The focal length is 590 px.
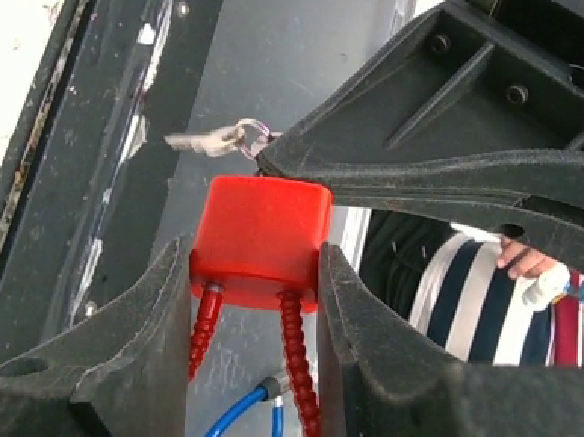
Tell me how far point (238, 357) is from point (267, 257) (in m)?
0.49

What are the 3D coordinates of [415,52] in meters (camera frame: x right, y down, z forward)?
(0.040, -0.055, 0.191)

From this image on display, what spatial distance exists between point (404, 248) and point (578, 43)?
100.4cm

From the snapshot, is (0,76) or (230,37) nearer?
(0,76)

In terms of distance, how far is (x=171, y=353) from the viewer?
0.331 ft

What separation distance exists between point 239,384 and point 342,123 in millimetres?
497

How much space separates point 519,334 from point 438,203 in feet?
3.24

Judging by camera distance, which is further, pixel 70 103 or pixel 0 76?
pixel 70 103

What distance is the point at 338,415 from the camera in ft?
0.25

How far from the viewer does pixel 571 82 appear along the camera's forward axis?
0.566ft

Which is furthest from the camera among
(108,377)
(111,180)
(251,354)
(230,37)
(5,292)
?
(251,354)

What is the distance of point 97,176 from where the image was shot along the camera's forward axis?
41.3 centimetres

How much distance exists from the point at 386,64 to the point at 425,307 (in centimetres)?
94.6

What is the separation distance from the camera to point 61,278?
39.8 centimetres

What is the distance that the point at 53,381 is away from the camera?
0.216ft

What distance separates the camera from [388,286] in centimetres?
112.0

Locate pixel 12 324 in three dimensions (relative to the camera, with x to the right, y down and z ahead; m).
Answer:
(-0.175, 0.066, 0.371)

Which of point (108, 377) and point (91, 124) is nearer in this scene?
point (108, 377)

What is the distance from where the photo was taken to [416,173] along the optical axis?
16.6 centimetres

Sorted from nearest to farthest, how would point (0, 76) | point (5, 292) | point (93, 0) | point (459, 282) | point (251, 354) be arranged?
point (0, 76)
point (5, 292)
point (93, 0)
point (251, 354)
point (459, 282)

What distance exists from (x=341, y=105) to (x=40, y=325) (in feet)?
0.96

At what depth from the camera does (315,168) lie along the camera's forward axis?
0.17 meters

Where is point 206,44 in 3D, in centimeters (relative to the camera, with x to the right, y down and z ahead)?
(-7.3, -14.9, 49.7)
